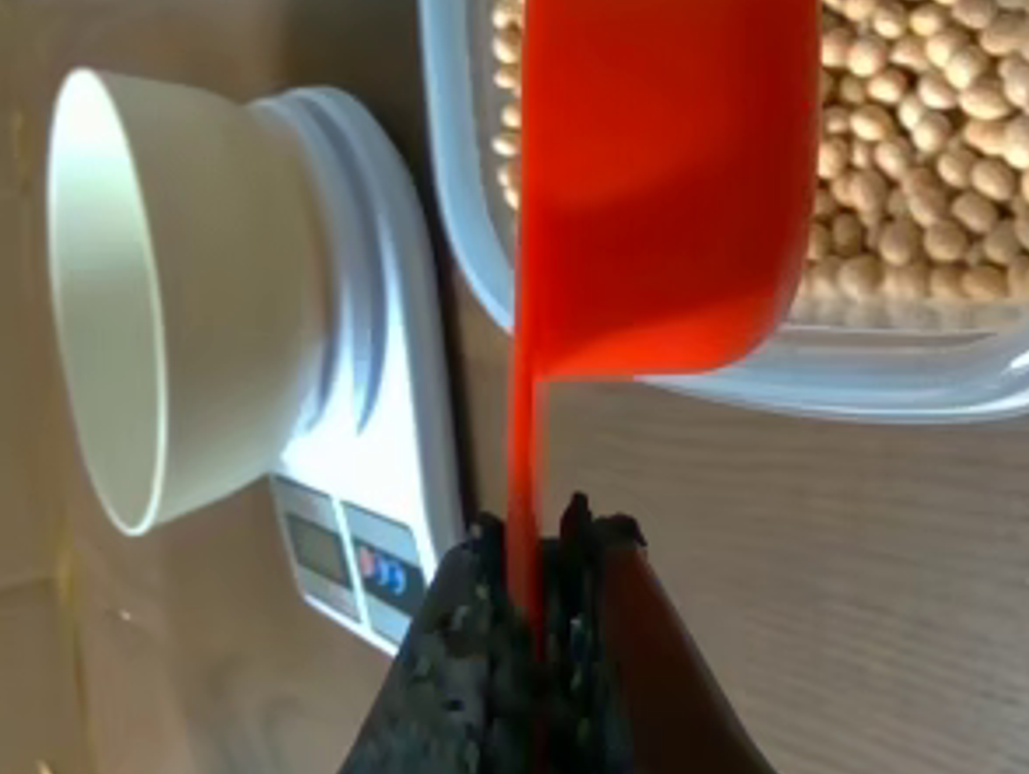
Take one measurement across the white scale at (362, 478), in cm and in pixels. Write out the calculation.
True size ≈ 21.7 cm
Edges: (325, 90), (380, 644)
Apparent size = √((380 − 325)² + (644 − 90)²) = 557 px
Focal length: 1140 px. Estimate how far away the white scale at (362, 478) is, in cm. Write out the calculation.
Distance from the camera = focal length × true size / apparent size = 1140 × 21.7 / 557 = 44.4 cm
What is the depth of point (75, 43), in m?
0.883
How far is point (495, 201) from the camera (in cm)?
24.0
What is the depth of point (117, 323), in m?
0.482
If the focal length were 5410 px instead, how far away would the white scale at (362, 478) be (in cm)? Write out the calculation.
Distance from the camera = focal length × true size / apparent size = 5410 × 21.7 / 557 = 210.8 cm
